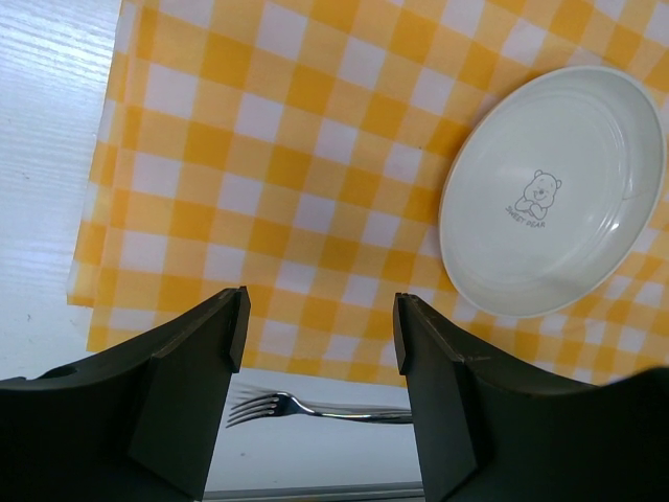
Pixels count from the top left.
> which of the plate at pixel (549, 194) and point (213, 289) does the camera see from farther away
Use a full sentence.
From the camera's viewpoint, the farther of the plate at pixel (549, 194) and point (213, 289) is the plate at pixel (549, 194).
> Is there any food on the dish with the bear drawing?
No, it's empty.
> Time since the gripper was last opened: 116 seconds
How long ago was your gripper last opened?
Your gripper was last opened 116 seconds ago.
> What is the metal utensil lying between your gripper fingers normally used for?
Picking up food to eat.
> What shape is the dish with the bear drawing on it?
The dish is oval.
> Work out how far point (563, 233) is from the camera's viewpoint. Use a full sentence.
From the viewpoint of this photo, point (563, 233) is 35.1 cm away.
